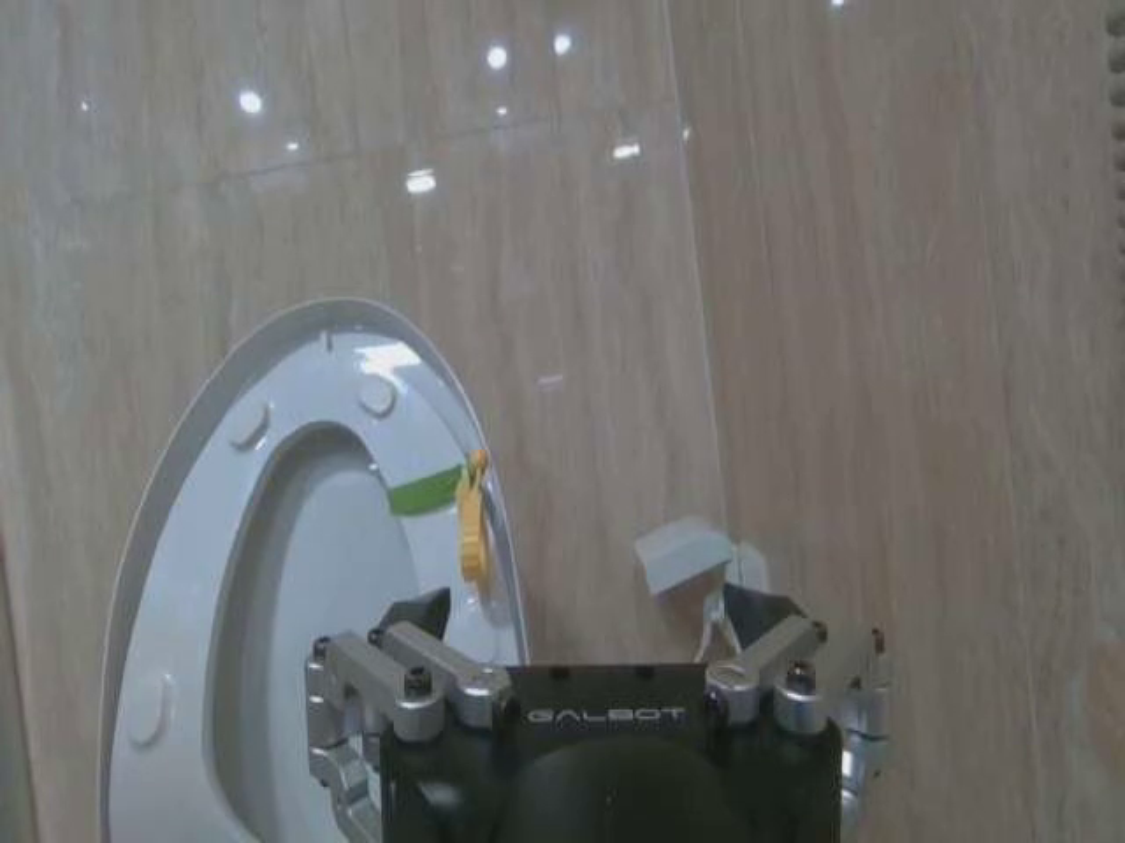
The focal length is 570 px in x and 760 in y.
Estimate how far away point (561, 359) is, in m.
0.86
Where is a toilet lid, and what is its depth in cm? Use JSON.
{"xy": [271, 543], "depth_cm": 56.3}
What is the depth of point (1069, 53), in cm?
30.5
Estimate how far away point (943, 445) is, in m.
0.44
